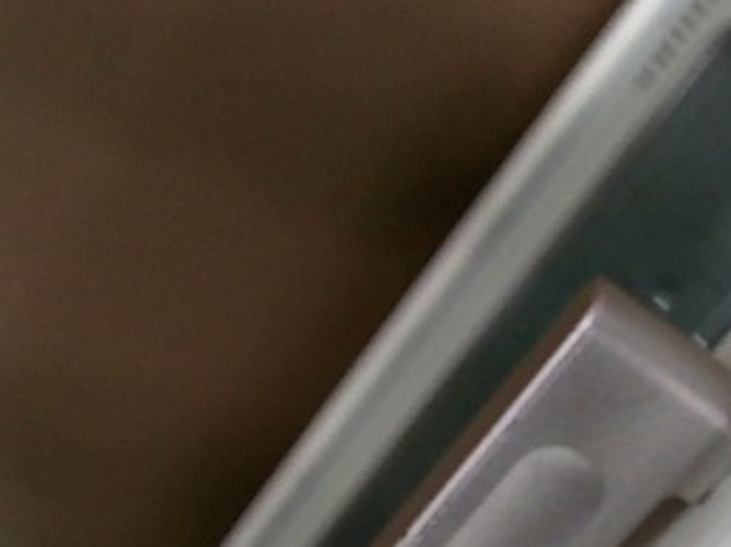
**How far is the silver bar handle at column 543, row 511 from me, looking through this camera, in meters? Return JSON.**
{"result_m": 0.170}

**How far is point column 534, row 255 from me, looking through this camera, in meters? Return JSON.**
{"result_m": 0.276}

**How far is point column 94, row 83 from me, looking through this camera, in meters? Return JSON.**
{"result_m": 0.271}

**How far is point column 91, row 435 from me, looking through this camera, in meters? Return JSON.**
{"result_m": 0.322}

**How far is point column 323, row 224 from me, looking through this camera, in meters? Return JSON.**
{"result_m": 0.309}

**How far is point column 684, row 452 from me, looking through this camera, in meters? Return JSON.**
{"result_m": 0.167}

